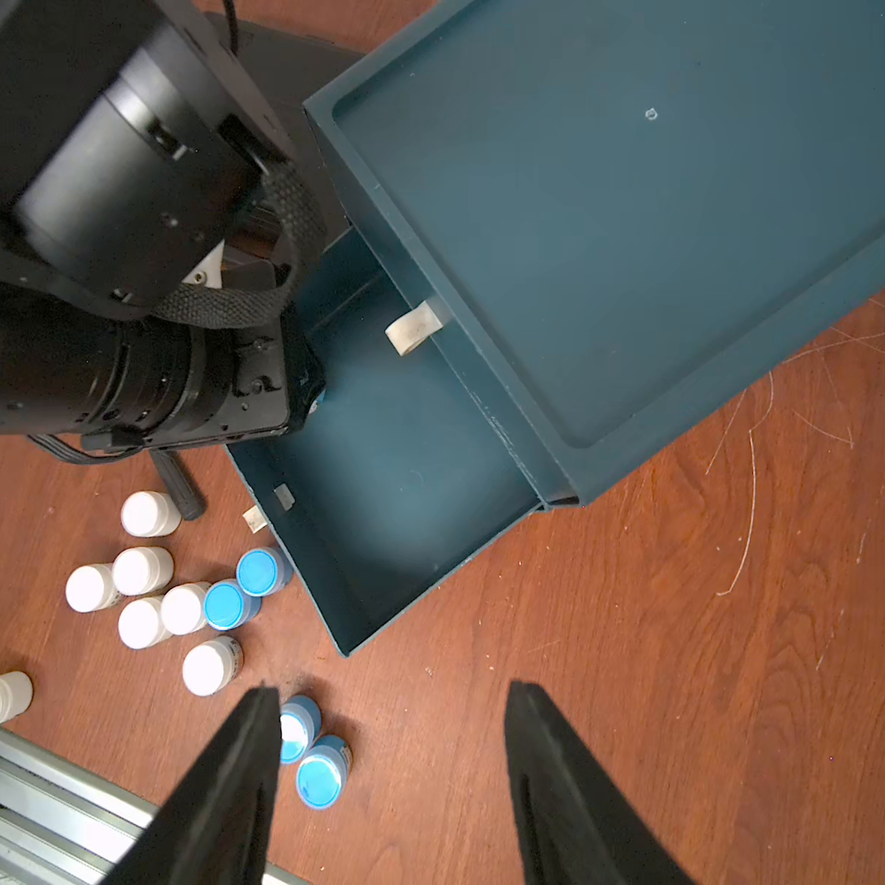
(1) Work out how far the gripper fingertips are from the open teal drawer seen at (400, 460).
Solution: roughly 243mm
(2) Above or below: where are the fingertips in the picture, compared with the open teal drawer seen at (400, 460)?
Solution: below
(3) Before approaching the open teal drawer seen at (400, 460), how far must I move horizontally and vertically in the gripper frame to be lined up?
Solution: left 3mm; down 75mm
